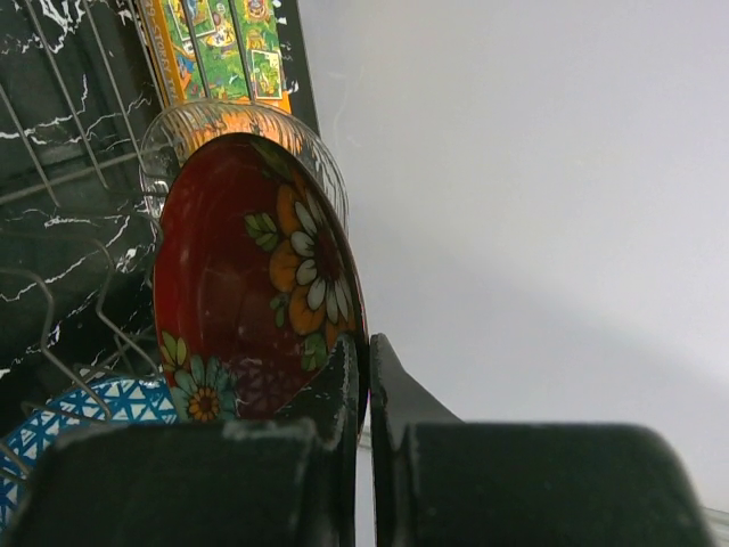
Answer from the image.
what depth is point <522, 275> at 20.5 in
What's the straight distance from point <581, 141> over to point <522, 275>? 6.3 in
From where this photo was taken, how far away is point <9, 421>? 9.8 in
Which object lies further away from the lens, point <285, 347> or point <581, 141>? point <581, 141>
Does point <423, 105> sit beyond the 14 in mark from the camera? yes
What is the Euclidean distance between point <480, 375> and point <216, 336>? 18.9 in
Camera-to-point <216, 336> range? 8.2 in
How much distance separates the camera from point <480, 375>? 24.4 in
